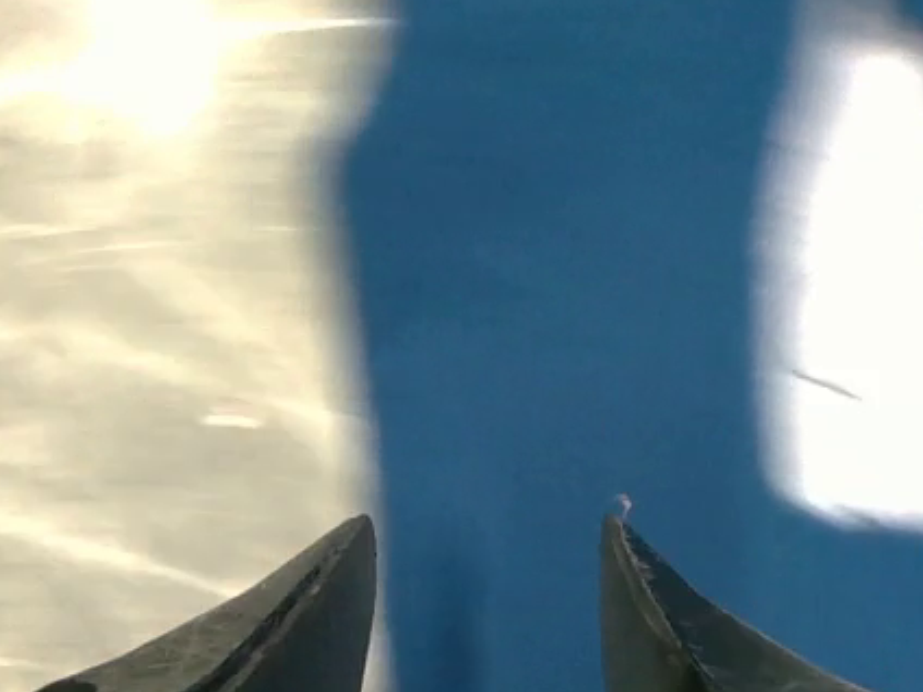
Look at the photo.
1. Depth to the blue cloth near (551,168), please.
approx. 8.4 inches
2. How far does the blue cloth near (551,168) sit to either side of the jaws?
0.5 inches to the right
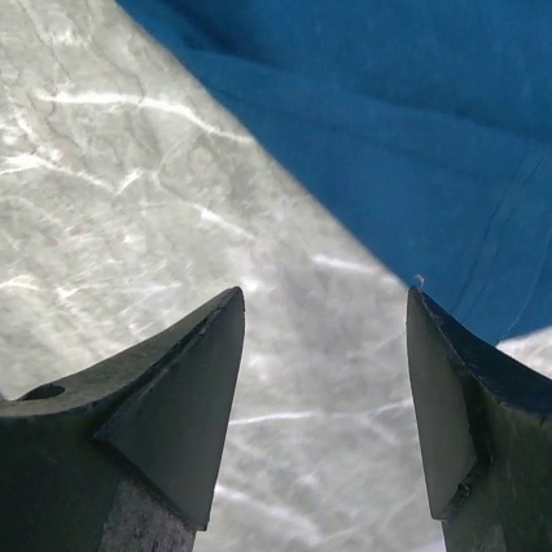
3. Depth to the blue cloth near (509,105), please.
approx. 6.8 inches
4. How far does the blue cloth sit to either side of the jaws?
2.5 inches to the right
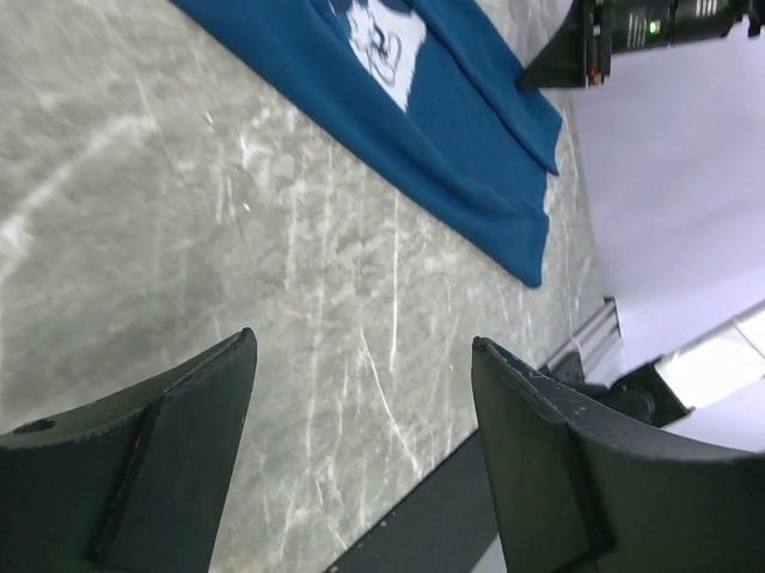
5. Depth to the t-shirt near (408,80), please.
approx. 16.2 inches
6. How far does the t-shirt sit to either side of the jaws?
1.0 inches to the right
